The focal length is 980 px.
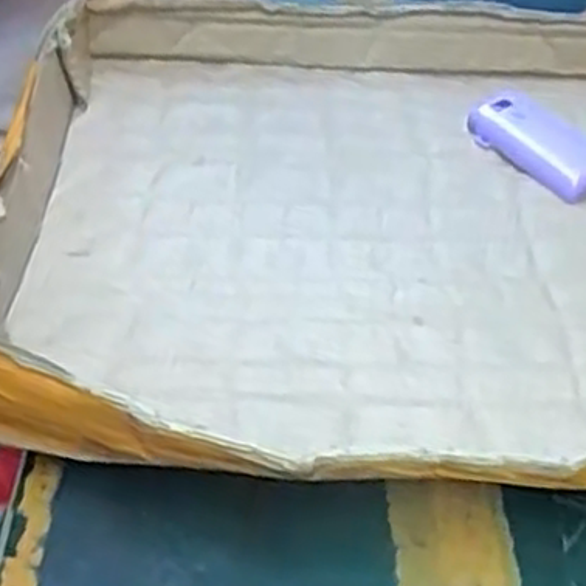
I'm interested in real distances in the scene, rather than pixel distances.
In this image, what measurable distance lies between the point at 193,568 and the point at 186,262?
0.18 m

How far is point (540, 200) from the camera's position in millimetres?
577

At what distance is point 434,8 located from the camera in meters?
0.66

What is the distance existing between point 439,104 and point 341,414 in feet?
0.93

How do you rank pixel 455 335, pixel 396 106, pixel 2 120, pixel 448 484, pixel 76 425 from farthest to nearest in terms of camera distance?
pixel 2 120 > pixel 396 106 > pixel 455 335 > pixel 448 484 > pixel 76 425

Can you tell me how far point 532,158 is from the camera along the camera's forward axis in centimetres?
59.8

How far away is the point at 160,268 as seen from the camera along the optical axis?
0.53m

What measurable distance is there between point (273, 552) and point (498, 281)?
0.638 ft

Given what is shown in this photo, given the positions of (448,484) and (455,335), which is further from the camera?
(455,335)

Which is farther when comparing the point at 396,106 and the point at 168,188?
the point at 396,106

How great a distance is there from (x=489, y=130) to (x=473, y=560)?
0.30m

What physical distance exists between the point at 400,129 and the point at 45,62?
0.23 m

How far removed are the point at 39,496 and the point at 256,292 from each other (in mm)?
152

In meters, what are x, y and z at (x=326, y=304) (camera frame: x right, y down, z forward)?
(0.017, 0.005, 0.506)

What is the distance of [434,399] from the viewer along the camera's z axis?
0.45 m

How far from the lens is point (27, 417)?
15.41 inches

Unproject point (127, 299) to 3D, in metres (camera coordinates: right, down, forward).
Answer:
(-0.084, 0.003, 0.507)

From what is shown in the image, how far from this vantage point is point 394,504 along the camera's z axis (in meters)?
0.42

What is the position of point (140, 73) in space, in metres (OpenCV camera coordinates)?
(-0.104, -0.149, 0.656)

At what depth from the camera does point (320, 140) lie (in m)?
0.62

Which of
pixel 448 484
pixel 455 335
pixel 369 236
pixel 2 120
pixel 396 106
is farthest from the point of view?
pixel 2 120

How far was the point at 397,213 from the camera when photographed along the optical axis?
0.57 metres

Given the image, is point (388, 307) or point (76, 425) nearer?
point (76, 425)
